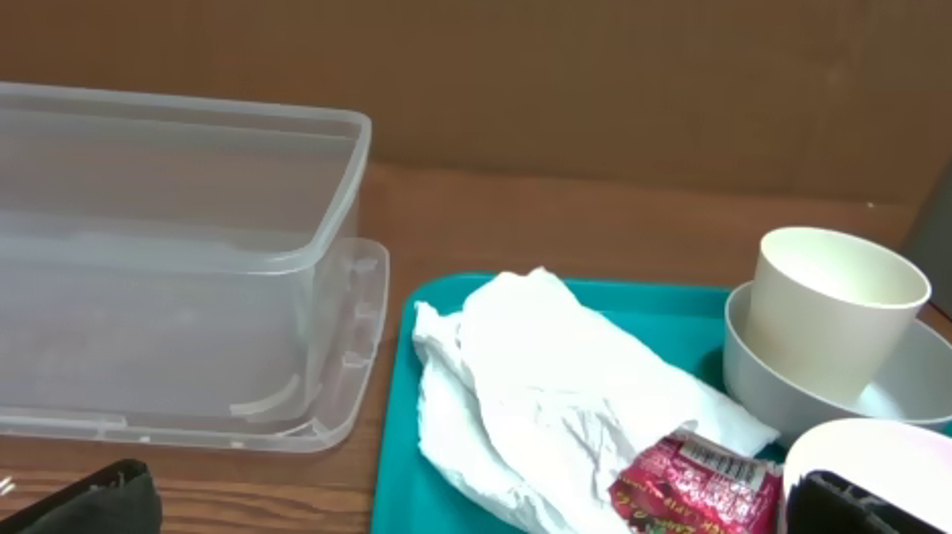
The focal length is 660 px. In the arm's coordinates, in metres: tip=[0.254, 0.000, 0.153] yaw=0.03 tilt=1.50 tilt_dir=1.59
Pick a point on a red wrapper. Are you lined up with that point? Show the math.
Red wrapper: at (693, 496)
Spot straight below the gripper: below the image
Gap right in the image ~ 0.101 m
Gap up in the image ~ 0.116 m
Image right, in the arm's axes = (cos(yaw), sin(yaw)) = (cos(0.03), sin(0.03)) = (1.000, 0.030)
Image up, in the arm's axes = (-sin(yaw), cos(yaw)) = (-0.030, 1.000)
Move = gap right * image right + gap up * image up = 0.101 * (1.000, 0.030) + 0.116 * (-0.030, 1.000) = (0.098, 0.119) m
Target = tip + move = (0.254, 0.000) + (0.098, 0.119) = (0.352, 0.119) m
Distance to move = sqrt(0.098**2 + 0.119**2) = 0.154 m
Lined up (within 0.02 m)? 0.154 >= 0.02, so no
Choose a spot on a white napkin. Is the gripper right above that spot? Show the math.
White napkin: at (553, 396)
Spot straight below the gripper: below the image
Gap right in the image ~ 0.049 m
Gap up in the image ~ 0.170 m
Image right, in the arm's axes = (cos(yaw), sin(yaw)) = (cos(0.03), sin(0.03)) = (1.000, 0.030)
Image up, in the arm's axes = (-sin(yaw), cos(yaw)) = (-0.030, 1.000)
Move = gap right * image right + gap up * image up = 0.049 * (1.000, 0.030) + 0.170 * (-0.030, 1.000) = (0.044, 0.171) m
Target = tip + move = (0.254, 0.000) + (0.044, 0.171) = (0.298, 0.171) m
Distance to move = sqrt(0.044**2 + 0.171**2) = 0.177 m
Lined up (within 0.02 m)? 0.177 >= 0.02, so no
